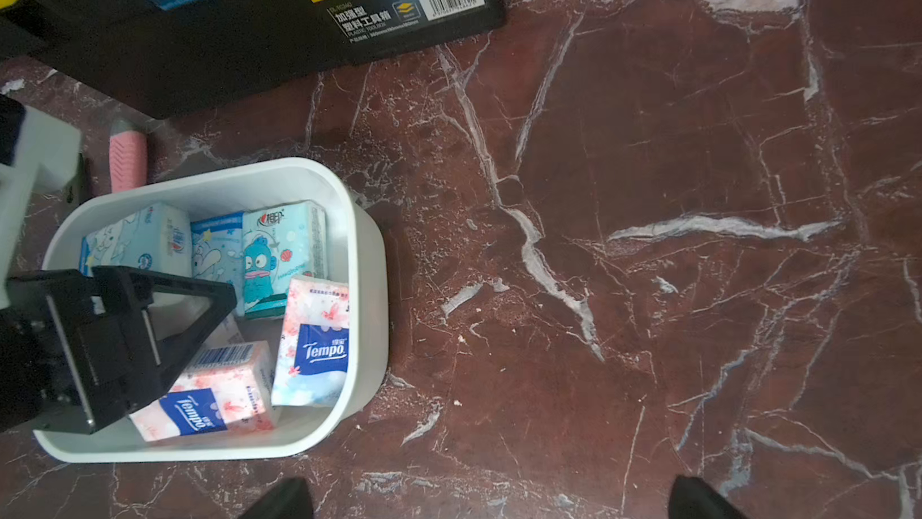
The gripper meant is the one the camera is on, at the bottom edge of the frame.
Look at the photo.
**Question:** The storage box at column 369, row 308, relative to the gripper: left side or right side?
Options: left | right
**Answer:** left

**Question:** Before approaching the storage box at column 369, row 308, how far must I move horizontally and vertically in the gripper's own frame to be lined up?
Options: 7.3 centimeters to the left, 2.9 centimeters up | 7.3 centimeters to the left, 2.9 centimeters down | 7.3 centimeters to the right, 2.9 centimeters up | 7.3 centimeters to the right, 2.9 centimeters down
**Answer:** 7.3 centimeters to the left, 2.9 centimeters down

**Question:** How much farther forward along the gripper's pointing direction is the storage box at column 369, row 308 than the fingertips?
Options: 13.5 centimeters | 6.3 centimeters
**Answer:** 13.5 centimeters

